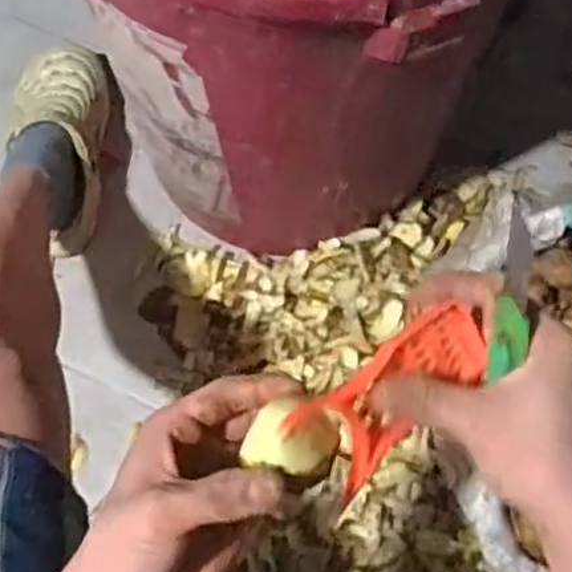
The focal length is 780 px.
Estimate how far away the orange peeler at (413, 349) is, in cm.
38.8
